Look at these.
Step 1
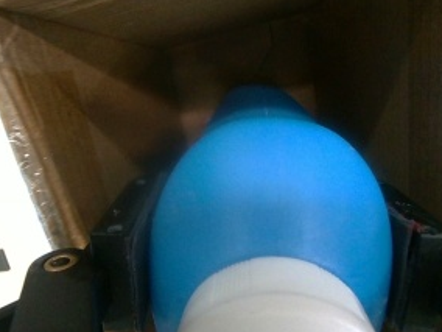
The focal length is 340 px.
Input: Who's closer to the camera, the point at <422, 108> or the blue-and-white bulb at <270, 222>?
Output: The blue-and-white bulb at <270, 222>.
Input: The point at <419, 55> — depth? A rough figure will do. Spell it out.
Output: Nine centimetres.
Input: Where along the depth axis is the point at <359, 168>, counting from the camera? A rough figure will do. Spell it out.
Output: Eight centimetres.
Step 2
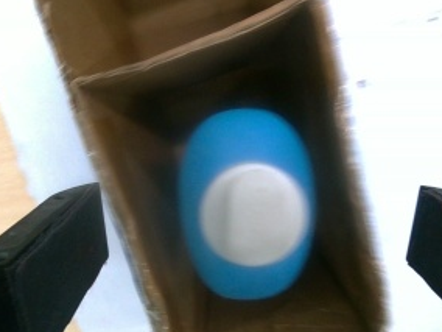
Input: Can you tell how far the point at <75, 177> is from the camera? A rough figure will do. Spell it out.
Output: Thirty-one centimetres.
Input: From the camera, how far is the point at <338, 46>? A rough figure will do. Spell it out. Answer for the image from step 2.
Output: Twenty-eight centimetres.
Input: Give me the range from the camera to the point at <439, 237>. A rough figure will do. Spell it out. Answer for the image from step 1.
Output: Seven centimetres.
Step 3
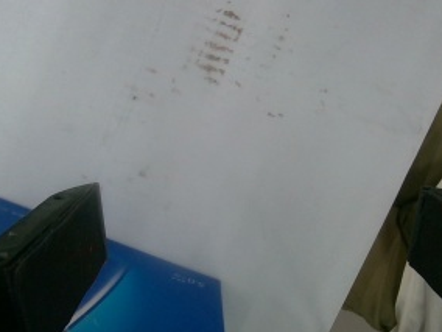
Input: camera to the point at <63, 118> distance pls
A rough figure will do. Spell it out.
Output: Thirty-three centimetres.
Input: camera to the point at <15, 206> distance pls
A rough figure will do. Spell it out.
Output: Thirty-two centimetres.
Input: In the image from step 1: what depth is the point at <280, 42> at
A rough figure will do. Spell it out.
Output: Twenty-two centimetres.
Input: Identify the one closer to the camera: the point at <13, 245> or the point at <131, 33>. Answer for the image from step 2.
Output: The point at <13, 245>.
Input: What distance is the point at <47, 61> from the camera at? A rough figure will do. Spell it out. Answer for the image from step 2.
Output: Thirty centimetres.
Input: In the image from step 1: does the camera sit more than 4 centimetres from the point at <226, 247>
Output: Yes.
